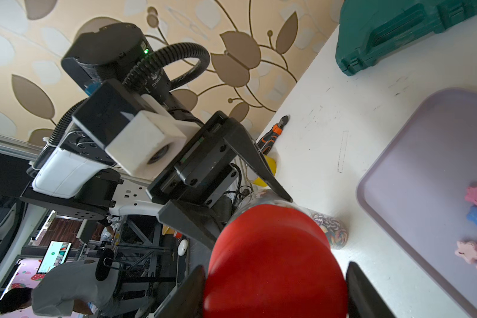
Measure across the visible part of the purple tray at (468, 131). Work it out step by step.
Actual span ≈ 26.9 cm
Opposite edges: (452, 88), (452, 297)
Span in the image = 297 − 88 = 209 px
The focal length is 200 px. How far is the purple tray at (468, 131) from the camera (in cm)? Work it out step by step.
Depth = focal length × actual span / span in the image = 200 × 26.9 / 209 = 25.7 cm
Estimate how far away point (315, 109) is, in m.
0.530
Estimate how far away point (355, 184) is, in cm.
38.1
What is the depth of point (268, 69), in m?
0.664
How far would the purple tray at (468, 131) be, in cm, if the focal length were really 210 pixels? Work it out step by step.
Depth = focal length × actual span / span in the image = 210 × 26.9 / 209 = 27.0 cm
